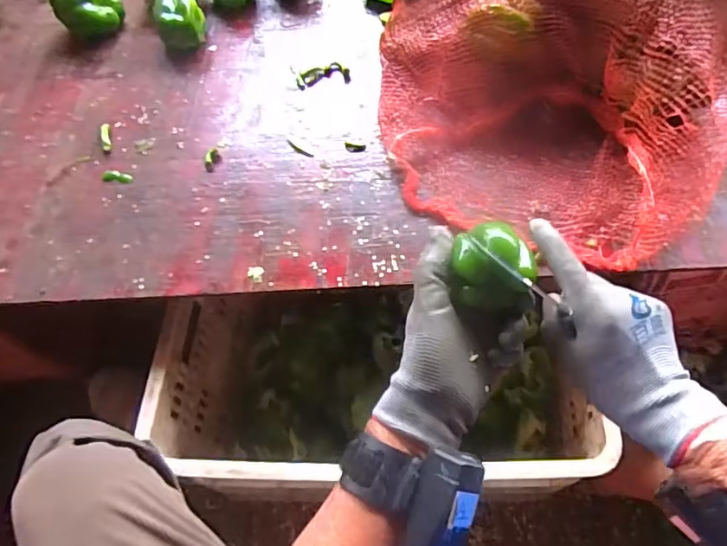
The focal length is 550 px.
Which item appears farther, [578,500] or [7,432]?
[7,432]

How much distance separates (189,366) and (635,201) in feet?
1.967

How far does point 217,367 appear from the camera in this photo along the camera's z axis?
80.8cm

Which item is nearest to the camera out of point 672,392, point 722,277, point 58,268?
point 672,392

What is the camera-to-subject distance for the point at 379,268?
24.18 inches

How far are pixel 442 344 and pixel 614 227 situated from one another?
350 millimetres

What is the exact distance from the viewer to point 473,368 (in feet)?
1.219

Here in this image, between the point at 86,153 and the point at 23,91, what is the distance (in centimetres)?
17.2

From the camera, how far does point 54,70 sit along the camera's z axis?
2.751 feet

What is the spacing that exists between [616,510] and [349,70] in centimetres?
73.1

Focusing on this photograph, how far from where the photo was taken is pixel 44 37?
35.04 inches

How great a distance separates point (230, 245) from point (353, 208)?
0.148 metres

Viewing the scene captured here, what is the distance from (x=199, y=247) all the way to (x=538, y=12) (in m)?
0.476

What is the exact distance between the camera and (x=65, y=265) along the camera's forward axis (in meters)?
0.661

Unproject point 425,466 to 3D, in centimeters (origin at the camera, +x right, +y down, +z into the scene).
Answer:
(3.9, 11.5, 33.6)

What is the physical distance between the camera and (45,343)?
0.934 metres

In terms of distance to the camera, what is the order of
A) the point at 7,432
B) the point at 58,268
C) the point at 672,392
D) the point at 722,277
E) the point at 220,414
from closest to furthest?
the point at 672,392 < the point at 722,277 < the point at 58,268 < the point at 220,414 < the point at 7,432

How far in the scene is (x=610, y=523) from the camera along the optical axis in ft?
2.532

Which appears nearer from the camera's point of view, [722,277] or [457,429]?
[457,429]

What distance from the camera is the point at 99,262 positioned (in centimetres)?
65.8

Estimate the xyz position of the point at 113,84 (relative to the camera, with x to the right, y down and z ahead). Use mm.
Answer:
(-355, -275, 822)

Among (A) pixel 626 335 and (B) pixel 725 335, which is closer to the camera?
(A) pixel 626 335

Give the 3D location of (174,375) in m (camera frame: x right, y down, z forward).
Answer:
(-0.219, 0.119, 0.691)
